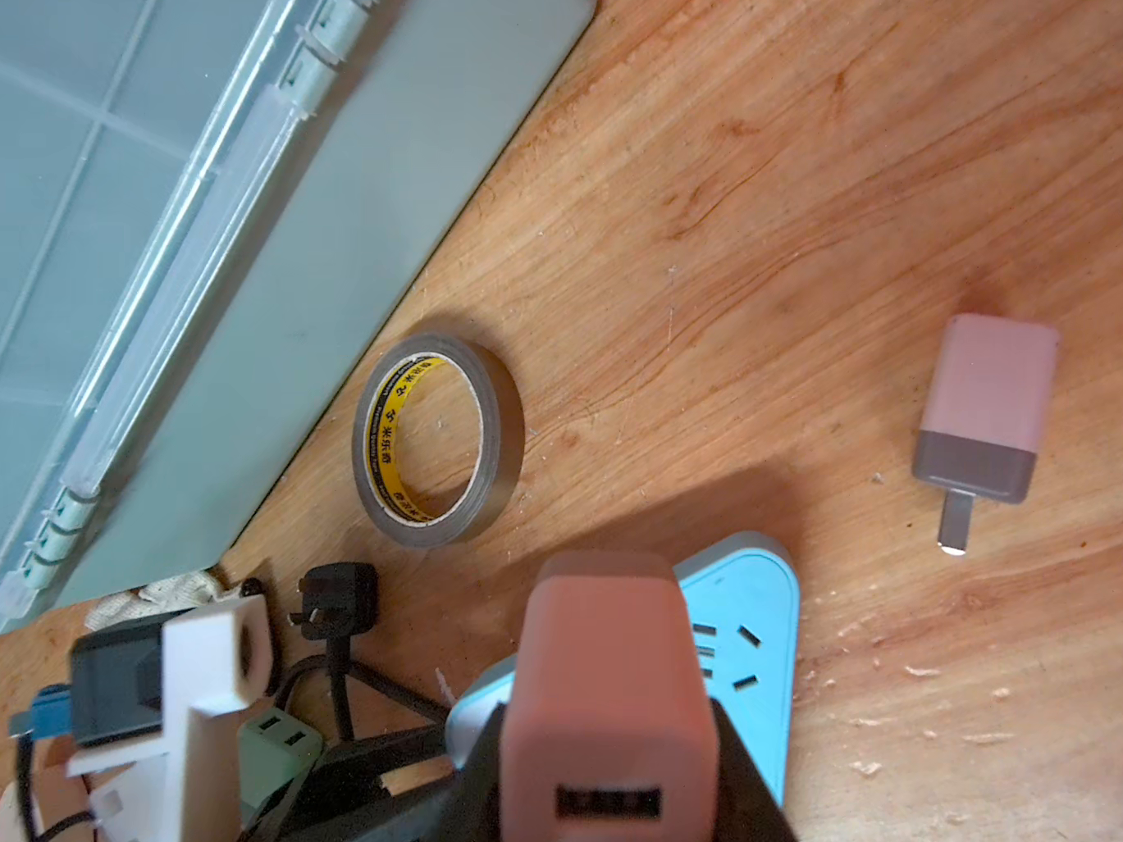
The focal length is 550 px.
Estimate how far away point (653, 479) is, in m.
0.230
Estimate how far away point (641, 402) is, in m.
0.236
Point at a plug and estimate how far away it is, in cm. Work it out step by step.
Location: (980, 430)
Edges: (954, 554), (1005, 319)
Span in pixels = √((1005 − 954)² + (554 − 319)²) = 240 px
Physical span ≈ 6.2 cm
Distance = focal length × physical span ÷ span in pixels = 550 × 6.2 ÷ 240 = 14.2 cm
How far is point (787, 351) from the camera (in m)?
0.209
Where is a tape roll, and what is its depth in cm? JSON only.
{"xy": [428, 352], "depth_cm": 27.0}
